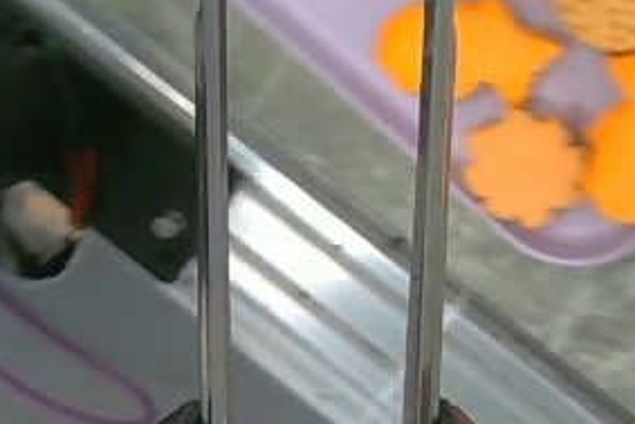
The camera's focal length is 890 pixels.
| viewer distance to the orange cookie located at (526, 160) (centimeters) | 30.4 |
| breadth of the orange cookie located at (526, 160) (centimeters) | 3.9 |
